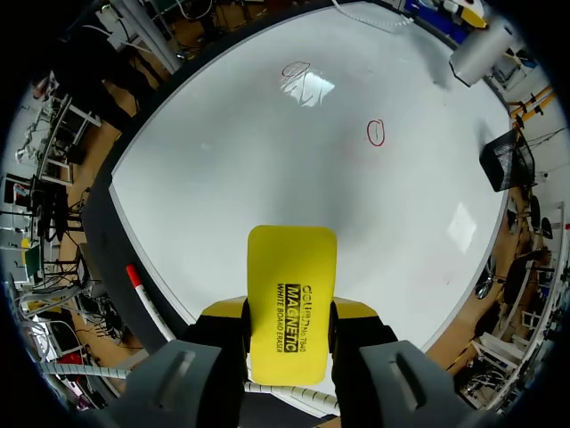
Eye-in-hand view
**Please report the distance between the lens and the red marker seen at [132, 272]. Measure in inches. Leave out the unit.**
8.2

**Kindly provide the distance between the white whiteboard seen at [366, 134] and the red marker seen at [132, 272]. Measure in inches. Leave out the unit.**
15.3

